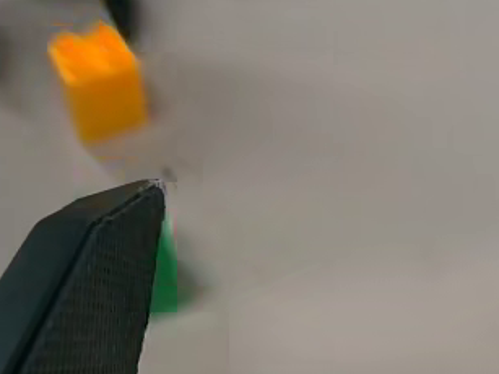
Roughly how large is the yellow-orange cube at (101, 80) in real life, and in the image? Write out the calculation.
Real size: about 4.5 cm
Edge pixels: (85, 35), (120, 133)
Apparent size = sqrt((120 - 85)^2 + (133 - 35)^2) = 104 px
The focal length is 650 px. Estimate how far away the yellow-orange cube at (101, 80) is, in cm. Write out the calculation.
Distance from the camera = focal length * real size / apparent size = 650 * 4.5 / 104 = 28.1 cm
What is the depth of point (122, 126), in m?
0.286
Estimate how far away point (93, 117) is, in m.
0.274
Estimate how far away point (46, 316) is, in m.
0.061
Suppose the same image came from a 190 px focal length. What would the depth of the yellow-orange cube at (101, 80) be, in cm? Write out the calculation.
Distance from the camera = focal length * real size / apparent size = 190 * 4.5 / 104 = 8.2 cm
